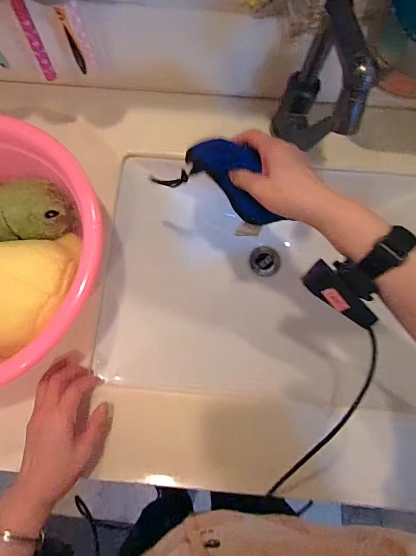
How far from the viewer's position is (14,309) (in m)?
0.412

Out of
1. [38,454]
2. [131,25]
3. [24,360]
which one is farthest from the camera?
[131,25]

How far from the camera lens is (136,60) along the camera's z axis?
52.2 cm

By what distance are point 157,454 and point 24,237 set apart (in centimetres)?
33.7

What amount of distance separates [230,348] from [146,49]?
1.617 ft

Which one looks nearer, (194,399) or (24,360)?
(24,360)

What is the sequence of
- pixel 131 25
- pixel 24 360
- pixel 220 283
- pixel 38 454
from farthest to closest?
pixel 220 283
pixel 131 25
pixel 38 454
pixel 24 360

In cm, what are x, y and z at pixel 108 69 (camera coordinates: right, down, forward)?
(-16.1, -33.5, 53.1)

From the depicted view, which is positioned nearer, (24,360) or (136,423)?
(24,360)

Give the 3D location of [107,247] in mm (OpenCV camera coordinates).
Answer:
(-158, -50, 544)

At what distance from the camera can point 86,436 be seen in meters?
0.425

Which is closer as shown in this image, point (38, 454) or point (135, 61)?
point (38, 454)

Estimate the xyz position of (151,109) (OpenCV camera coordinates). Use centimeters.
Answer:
(-9.8, -28.7, 57.2)

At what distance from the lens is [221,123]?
588 mm

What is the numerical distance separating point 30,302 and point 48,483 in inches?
7.44

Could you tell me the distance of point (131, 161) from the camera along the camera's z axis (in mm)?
576

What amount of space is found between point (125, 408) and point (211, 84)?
0.503 m

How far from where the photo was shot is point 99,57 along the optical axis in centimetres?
51.5

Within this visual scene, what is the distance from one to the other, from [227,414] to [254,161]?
0.346 m

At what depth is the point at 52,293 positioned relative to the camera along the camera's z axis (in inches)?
16.42

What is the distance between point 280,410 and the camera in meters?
0.512

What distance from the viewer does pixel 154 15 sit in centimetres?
47.3

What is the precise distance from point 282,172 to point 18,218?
0.322m
